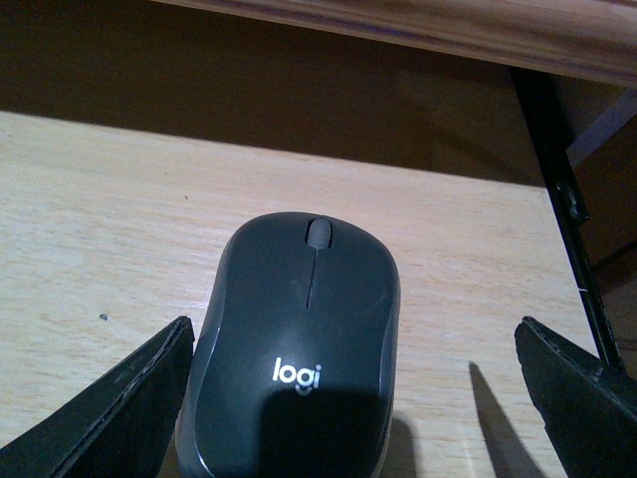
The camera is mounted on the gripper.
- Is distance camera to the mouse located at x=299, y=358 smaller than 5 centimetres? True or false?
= False
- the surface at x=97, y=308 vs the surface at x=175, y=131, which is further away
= surface at x=175, y=131
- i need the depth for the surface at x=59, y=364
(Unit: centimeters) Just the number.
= 11.3
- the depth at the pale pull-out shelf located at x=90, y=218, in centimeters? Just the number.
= 14.0
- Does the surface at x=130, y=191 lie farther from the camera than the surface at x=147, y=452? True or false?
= True
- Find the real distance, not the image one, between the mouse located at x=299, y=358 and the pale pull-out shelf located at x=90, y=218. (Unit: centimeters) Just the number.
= 9.7
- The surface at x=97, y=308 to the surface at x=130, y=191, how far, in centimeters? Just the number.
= 4.6
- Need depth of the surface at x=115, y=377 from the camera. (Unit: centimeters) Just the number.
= 7.6
